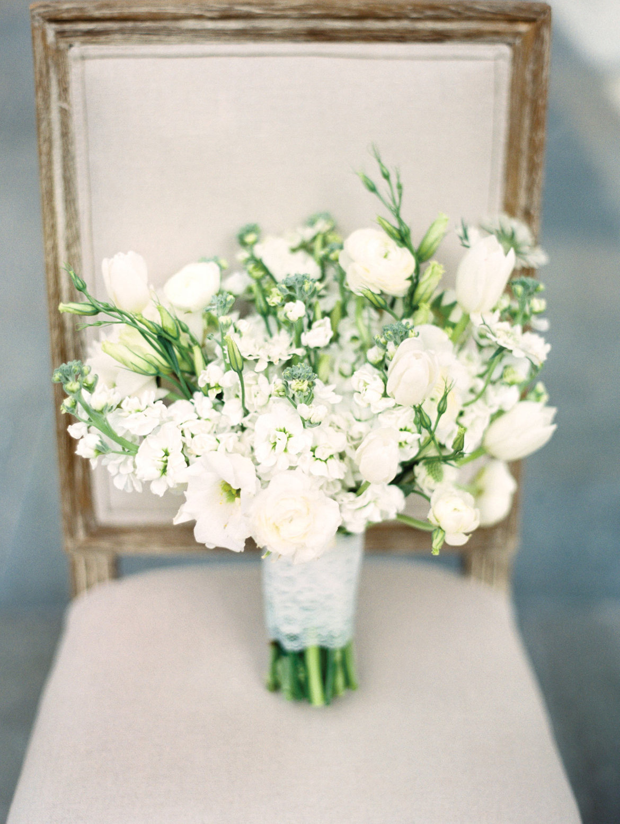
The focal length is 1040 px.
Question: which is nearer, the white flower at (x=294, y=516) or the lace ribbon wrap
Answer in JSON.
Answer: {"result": "white flower"}

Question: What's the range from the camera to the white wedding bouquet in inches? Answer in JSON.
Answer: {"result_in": 27.9}

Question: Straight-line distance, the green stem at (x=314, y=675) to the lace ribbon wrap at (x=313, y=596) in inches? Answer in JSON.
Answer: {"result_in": 2.5}

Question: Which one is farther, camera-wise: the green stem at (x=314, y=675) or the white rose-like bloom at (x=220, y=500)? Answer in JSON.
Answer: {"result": "green stem"}

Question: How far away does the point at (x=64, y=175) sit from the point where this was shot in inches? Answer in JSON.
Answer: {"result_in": 31.6}

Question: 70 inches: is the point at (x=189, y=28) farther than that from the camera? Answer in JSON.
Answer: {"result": false}

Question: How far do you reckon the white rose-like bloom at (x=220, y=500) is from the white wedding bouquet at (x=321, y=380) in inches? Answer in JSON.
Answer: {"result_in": 4.4}

